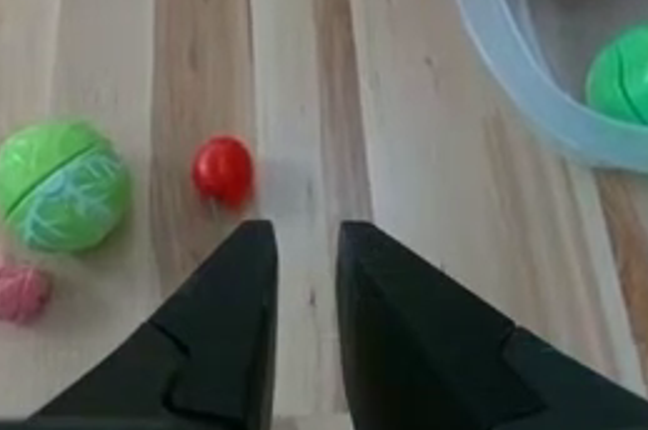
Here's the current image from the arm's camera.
Measuring each object's horizontal distance from the right edge of the image, which is closer, the small red tomato at (221, 168) or the green cabbage?
the small red tomato

If the green cabbage were spun around to face directly toward the small red tomato at (221, 168), which side of the picture would it be facing, right or left?
right

